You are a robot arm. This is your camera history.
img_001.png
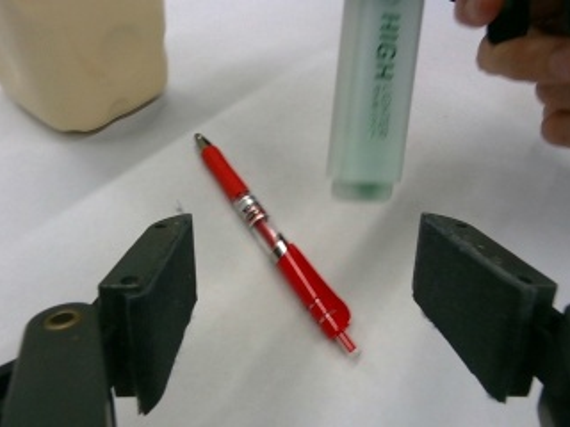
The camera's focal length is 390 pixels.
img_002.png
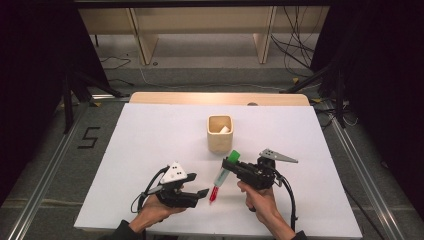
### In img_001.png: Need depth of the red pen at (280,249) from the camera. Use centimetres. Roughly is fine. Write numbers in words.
Nineteen centimetres

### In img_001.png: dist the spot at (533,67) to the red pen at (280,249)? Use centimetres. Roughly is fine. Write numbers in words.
Fourteen centimetres

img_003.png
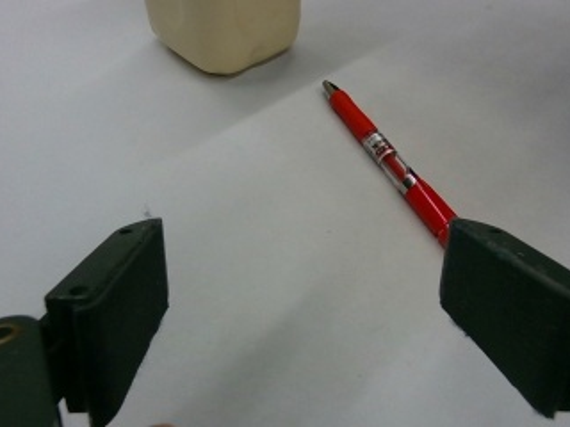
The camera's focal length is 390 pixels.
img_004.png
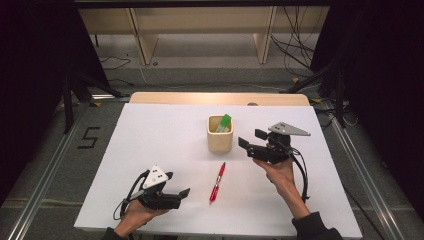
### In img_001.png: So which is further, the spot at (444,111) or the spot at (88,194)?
The spot at (444,111)

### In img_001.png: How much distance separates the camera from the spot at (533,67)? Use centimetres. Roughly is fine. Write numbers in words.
Seventeen centimetres

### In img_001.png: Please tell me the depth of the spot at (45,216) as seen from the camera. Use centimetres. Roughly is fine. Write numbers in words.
Nineteen centimetres

